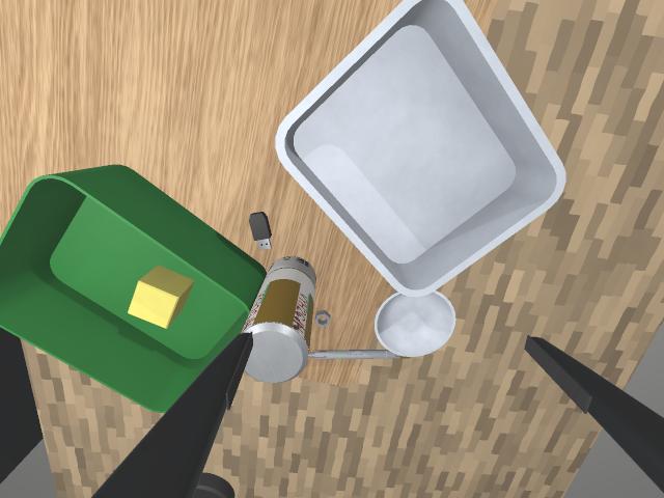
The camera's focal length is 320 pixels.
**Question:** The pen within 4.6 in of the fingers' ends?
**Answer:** No.

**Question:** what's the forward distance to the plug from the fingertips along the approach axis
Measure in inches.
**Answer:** 8.4 in.

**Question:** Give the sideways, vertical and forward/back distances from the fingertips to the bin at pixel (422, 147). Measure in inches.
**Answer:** Right by 2.6 in, up by 2.5 in, forward by 8.6 in.

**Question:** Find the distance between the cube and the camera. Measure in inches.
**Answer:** 12.4 in.

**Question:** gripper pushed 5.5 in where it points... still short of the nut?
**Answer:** Yes.

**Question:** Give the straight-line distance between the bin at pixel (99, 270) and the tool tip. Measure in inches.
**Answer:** 14.1 in.

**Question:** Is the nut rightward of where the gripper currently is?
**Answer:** No.

